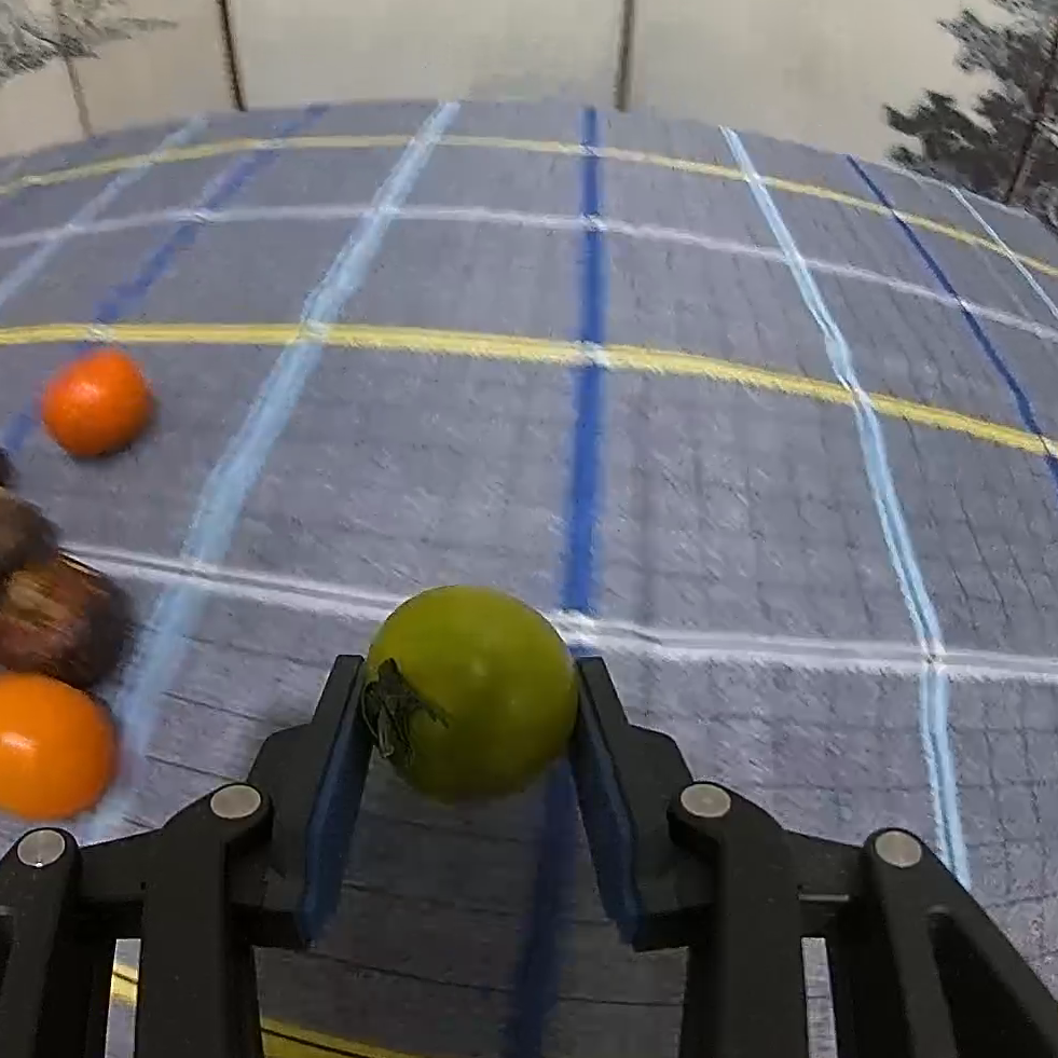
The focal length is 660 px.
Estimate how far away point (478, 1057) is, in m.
0.097
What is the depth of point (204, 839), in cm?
6.7
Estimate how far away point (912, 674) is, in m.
0.146
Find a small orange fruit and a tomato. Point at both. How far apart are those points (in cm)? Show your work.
Small orange fruit: at (38, 751), depth ≈ 11.5 cm
Tomato: at (469, 677), depth ≈ 9.5 cm
Offset in the image plane ≈ 9.8 cm
Depth offset = 11.5 - 9.5 = 2.0 cm
Straight-line distance = √(offset in the image plane² + depth offset²) = √(9.8² + 2.0²) = 10.0 cm
